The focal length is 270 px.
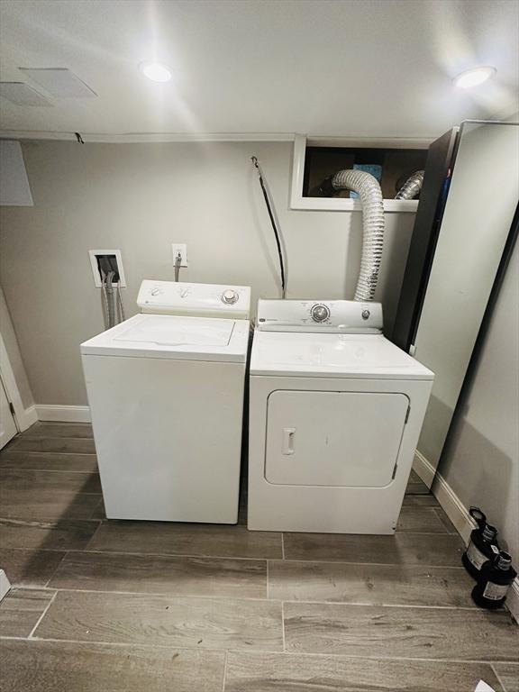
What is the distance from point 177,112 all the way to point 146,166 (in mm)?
426

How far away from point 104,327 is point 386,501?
2.01 metres

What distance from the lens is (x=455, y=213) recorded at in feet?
4.40

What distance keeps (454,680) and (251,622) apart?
68 cm

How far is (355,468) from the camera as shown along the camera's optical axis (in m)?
1.23

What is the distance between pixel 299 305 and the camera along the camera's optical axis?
1.56 m

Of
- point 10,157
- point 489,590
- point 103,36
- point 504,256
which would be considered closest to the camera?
point 103,36

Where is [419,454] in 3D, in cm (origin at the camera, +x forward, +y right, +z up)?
(173, 101, -68)

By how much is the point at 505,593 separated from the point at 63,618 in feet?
5.48

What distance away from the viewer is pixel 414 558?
1259 millimetres

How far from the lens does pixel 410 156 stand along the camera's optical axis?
178 cm

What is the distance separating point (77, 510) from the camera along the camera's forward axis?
1440mm

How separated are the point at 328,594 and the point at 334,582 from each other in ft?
0.18

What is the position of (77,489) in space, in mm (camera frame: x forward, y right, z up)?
(1562, -1032, -817)

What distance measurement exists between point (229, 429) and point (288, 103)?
1471 millimetres

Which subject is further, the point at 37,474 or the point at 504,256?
the point at 37,474

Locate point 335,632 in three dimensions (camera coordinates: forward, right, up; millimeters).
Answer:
(996, 276, -1041)

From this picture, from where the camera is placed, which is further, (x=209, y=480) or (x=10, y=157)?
(x=10, y=157)

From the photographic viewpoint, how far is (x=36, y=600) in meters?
1.06

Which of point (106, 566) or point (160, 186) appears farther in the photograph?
point (160, 186)

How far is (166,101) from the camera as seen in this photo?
1.23 metres

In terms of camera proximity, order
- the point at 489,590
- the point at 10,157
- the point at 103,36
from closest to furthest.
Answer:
1. the point at 103,36
2. the point at 489,590
3. the point at 10,157

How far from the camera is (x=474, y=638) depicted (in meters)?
0.99
